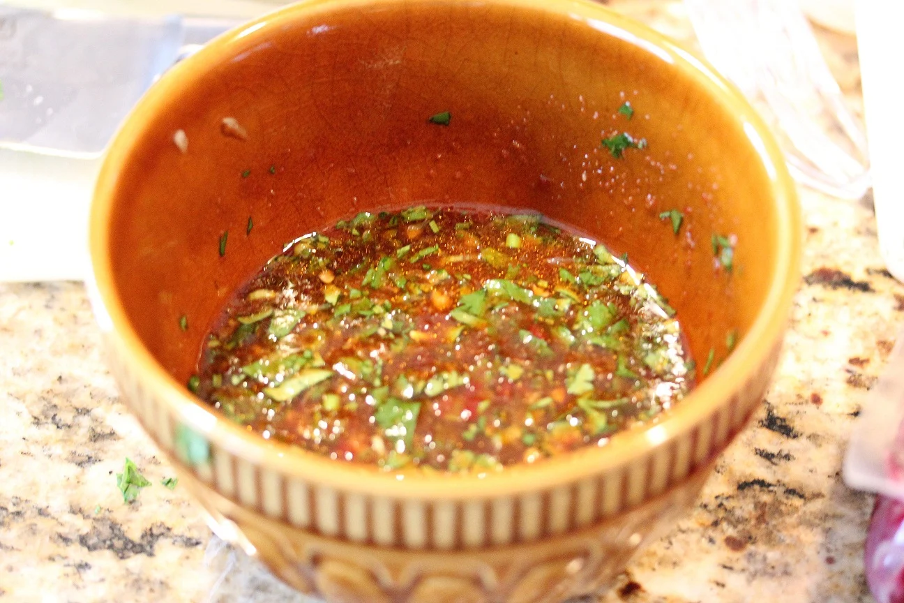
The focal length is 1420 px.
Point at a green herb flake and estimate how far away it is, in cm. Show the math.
Position in the image: (298, 384)
Edge pixels: (268, 396), (332, 370)
Apparent span = √((332 - 268)² + (396 - 370)²) = 69 px
Actual span ≈ 1.6 cm
Distance from the camera = focal length × actual span / apparent span = 1420 × 1.6 / 69 = 32.9 cm
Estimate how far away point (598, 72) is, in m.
0.339
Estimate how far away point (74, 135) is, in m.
0.420
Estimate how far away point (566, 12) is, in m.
0.335
